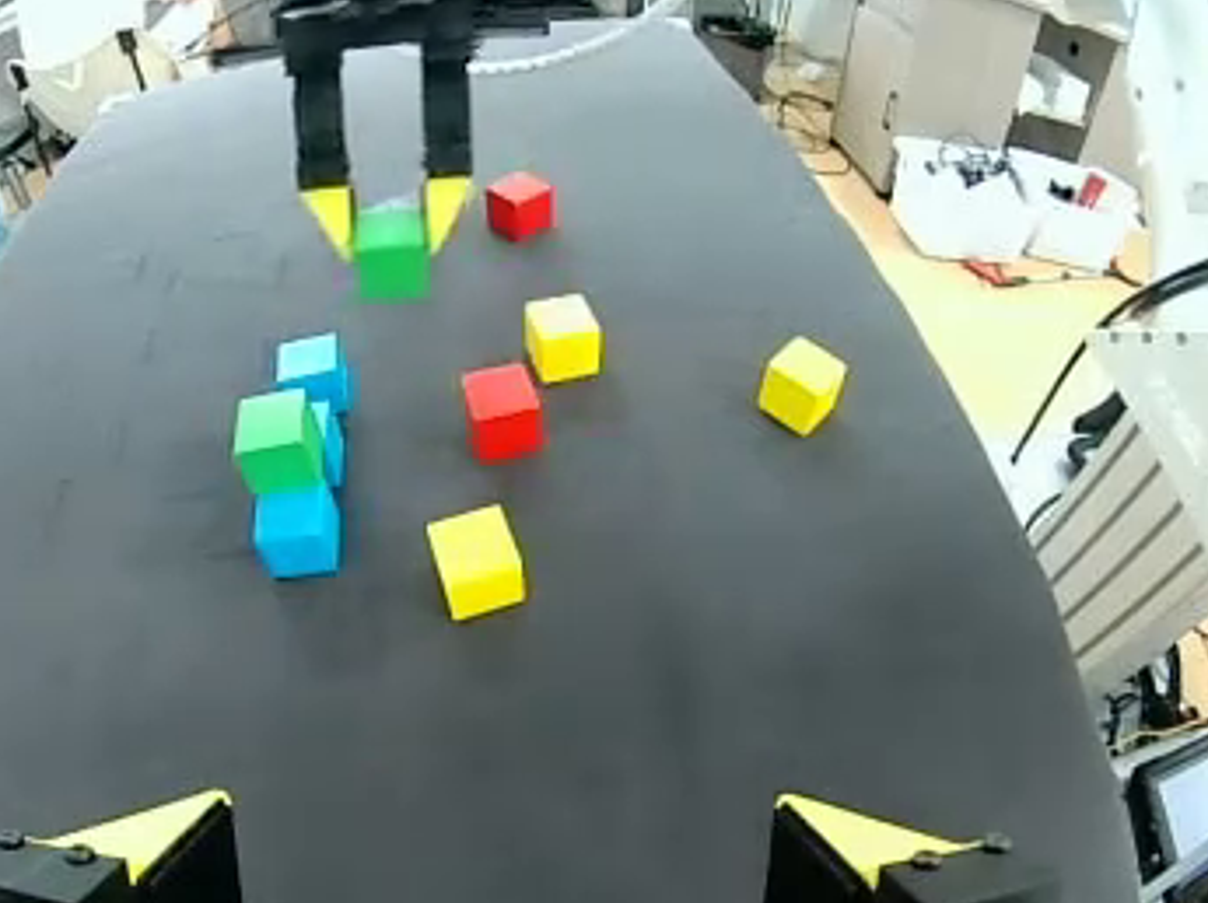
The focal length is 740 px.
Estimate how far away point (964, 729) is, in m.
0.26
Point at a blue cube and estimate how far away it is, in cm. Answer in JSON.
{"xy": [299, 523], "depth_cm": 29.8}
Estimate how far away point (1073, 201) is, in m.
1.51
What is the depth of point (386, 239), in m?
0.29
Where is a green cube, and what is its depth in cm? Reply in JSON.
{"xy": [390, 232], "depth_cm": 28.9}
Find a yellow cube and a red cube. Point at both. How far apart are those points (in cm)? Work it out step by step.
Yellow cube: at (477, 558), depth ≈ 28.5 cm
Red cube: at (502, 397), depth ≈ 32.8 cm
Gap in the image plane ≈ 7.2 cm
Depth gap = 32.8 − 28.5 = 4.3 cm
Total distance = √(gap in the image plane² + depth gap²) = √(7.2² + 4.3²) = 8.4 cm
